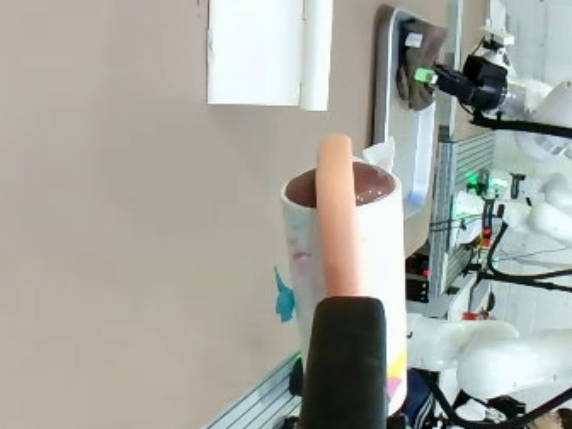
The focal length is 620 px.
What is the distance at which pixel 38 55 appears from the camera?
15.08 inches

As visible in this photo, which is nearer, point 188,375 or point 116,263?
point 116,263

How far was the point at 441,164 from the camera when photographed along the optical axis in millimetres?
2222

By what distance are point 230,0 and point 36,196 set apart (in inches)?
10.18

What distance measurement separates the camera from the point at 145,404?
53.5 cm

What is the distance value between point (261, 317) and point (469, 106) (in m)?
0.598

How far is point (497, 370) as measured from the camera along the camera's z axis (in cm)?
107.2

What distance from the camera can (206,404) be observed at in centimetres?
63.0

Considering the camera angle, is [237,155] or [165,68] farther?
[237,155]

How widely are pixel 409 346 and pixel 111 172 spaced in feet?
2.917

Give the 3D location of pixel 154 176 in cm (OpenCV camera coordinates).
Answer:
(-11.0, -3.3, 51.1)

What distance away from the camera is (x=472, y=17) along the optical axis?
2215 mm

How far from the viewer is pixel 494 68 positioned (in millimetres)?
1032

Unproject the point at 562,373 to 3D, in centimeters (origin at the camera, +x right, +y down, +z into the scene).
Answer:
(50.8, 28.5, 103.1)

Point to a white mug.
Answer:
(320, 278)

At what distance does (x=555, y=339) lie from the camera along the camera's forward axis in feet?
3.459

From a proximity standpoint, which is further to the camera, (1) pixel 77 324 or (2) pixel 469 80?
(2) pixel 469 80

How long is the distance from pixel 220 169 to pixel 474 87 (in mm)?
612
